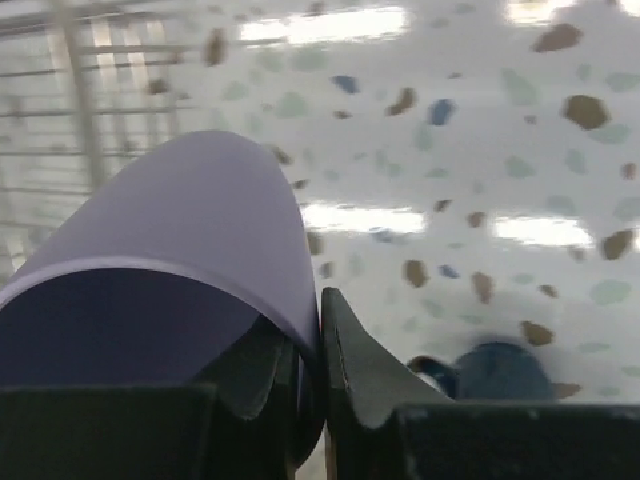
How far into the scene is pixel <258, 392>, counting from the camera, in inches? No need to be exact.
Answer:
Approx. 3 in
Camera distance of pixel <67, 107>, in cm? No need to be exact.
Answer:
Approx. 40 cm
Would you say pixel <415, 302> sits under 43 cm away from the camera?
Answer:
Yes
